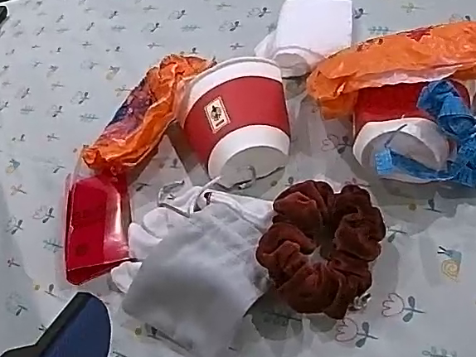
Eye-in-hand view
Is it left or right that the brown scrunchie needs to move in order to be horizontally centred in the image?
left

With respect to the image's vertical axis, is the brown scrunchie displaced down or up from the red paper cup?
down

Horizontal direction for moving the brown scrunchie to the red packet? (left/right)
left

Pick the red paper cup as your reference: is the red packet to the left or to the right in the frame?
left

